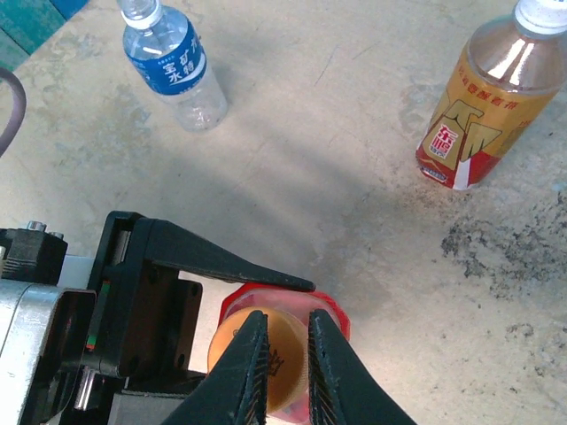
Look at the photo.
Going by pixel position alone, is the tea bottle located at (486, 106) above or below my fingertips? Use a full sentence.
The tea bottle located at (486, 106) appears above the fingertips in the picture.
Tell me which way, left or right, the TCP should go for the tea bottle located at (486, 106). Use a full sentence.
For alignment with the tea bottle located at (486, 106), the direction of travel is right.
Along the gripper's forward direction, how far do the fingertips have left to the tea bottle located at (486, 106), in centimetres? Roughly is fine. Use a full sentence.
Ignoring sideways offset, the tea bottle located at (486, 106) is ahead of the fingertips along the tool axis by 17 cm.
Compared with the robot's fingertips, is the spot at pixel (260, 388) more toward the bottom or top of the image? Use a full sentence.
The spot at pixel (260, 388) is nearer the bottom of the image than the robot's fingertips.
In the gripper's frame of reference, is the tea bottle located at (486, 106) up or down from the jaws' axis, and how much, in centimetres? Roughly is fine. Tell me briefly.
Shift 3 cm up.
